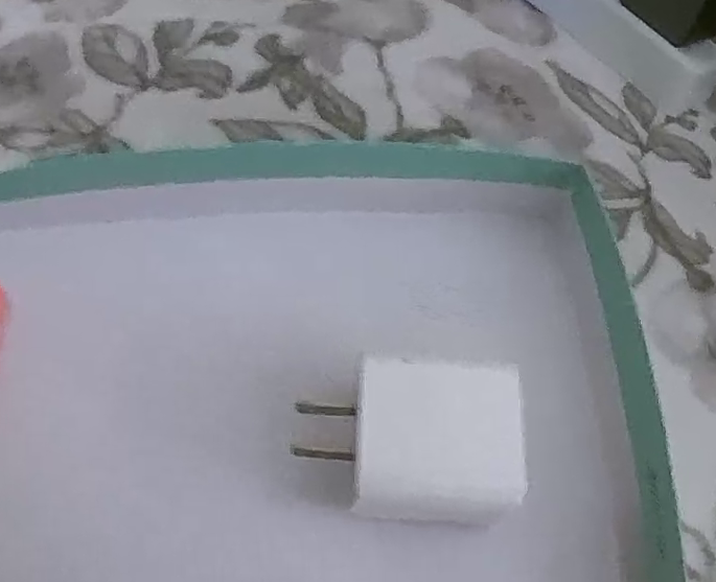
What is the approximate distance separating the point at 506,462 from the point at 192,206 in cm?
13.2

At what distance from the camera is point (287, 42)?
276 millimetres

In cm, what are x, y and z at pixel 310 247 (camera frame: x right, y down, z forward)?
(-1.5, -1.5, 21.2)

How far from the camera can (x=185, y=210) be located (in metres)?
0.21

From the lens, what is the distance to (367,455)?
0.15m

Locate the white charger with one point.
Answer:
(438, 440)

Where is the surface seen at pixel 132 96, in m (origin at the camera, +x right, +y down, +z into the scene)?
(-0.092, -0.086, 0.253)

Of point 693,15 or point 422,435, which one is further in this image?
point 693,15

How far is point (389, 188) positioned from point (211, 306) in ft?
0.23

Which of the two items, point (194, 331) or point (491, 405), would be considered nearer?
point (491, 405)

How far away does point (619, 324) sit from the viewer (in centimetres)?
18.5

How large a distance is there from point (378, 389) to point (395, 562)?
48mm

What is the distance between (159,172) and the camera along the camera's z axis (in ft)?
0.66

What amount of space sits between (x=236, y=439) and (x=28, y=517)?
66 mm

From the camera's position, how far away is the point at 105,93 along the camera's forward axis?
0.836 feet

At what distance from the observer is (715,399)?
200mm

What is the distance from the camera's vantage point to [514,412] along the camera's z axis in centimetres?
15.8

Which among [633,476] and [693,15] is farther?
[693,15]
